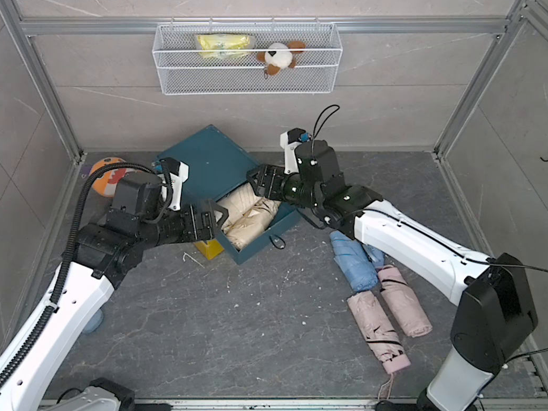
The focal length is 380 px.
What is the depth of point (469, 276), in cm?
47.4
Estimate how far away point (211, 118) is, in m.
1.18
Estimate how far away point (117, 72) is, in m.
1.05
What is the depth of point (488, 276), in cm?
48.7
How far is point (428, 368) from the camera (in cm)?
82.3
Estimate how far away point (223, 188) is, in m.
0.85
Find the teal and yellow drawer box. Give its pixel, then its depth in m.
(216, 164), 0.894 m
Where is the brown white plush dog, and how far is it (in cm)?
(279, 56), 87.0 cm
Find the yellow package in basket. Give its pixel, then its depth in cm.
(210, 45), 85.4 cm
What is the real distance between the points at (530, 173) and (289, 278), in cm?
63.4
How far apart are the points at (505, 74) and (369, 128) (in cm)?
37.0
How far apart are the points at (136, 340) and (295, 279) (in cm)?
39.8
